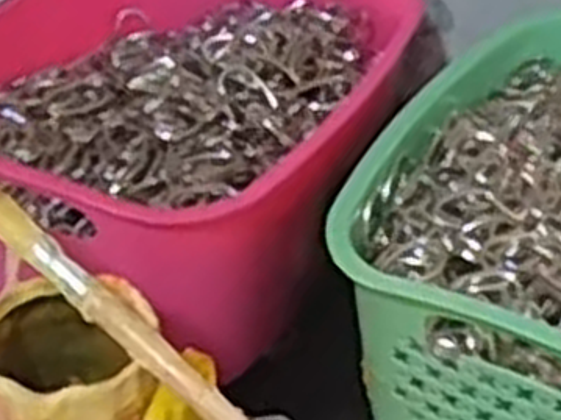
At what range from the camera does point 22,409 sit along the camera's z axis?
0.428 m

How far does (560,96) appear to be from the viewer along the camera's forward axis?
585 millimetres

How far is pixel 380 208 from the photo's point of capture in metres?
0.537

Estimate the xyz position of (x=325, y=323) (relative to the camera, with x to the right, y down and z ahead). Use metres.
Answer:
(0.023, 0.056, 0.612)

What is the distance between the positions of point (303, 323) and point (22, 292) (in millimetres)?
182

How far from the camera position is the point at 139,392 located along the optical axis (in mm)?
441

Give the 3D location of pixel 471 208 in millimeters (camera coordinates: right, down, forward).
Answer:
(83, -1, 537)

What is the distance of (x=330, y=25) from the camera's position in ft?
2.193

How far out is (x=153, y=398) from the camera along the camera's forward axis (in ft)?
1.457

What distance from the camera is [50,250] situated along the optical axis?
442mm

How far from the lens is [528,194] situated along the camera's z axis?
0.526 meters

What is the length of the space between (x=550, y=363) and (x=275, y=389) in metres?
0.182

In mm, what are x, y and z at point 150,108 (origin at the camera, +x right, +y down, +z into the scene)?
(-61, -48, 598)

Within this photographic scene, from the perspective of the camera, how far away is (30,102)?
0.615 metres
